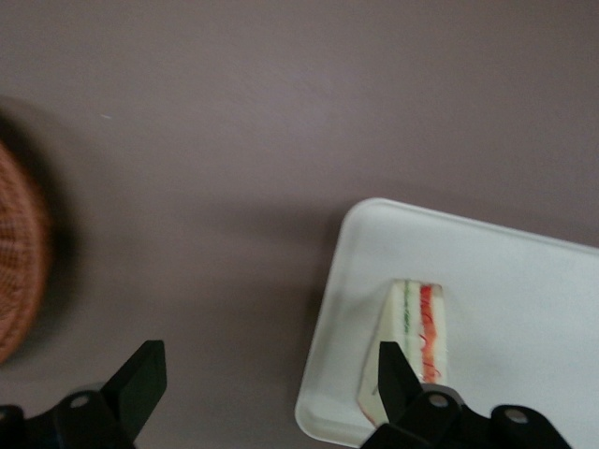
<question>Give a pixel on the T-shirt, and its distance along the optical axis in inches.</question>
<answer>I'd need a view that shows the T-shirt, and this one doesn't.</answer>
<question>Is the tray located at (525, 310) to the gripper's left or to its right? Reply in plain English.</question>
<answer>Right for the tray located at (525, 310).</answer>
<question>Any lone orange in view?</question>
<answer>nope</answer>
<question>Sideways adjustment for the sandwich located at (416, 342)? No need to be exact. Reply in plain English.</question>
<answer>Best guess: 5 in right.</answer>
